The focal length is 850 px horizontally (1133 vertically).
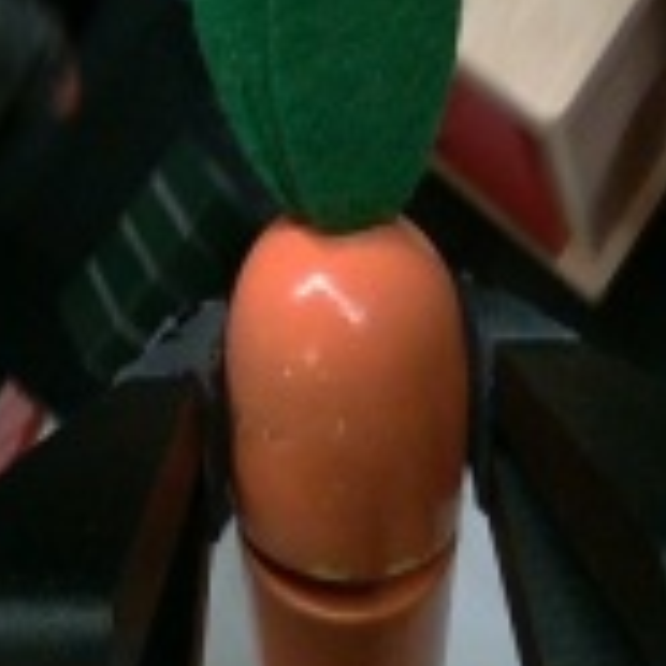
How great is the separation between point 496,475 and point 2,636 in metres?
0.07

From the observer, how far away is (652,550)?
7.8 centimetres

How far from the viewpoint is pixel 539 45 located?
25.5 centimetres

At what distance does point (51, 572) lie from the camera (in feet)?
0.25

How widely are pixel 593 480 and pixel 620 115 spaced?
223mm

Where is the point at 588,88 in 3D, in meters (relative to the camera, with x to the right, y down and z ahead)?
(0.076, -0.054, 0.250)

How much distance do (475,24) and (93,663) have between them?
22.5 cm

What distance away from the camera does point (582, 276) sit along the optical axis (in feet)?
1.10

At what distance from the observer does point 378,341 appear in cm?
10.8

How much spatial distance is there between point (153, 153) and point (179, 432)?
0.38 meters

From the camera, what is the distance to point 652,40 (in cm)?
28.1

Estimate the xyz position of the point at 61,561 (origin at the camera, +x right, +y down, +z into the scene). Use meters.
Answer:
(-0.025, 0.016, 0.077)

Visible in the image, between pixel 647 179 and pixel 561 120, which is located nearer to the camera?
pixel 561 120

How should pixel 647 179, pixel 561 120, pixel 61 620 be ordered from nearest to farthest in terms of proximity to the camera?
pixel 61 620
pixel 561 120
pixel 647 179

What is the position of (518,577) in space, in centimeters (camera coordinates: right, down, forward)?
(2.5, 2.5, 11.8)

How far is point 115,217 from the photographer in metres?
0.46

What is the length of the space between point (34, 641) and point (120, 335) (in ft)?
1.07

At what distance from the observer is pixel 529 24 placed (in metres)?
0.26

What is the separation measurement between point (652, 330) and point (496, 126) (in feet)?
0.32

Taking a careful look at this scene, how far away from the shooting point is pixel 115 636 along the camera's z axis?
2.90 inches

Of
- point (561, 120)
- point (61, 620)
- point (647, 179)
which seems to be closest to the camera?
point (61, 620)

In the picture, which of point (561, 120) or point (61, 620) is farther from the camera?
point (561, 120)

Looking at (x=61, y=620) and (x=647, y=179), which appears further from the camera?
(x=647, y=179)
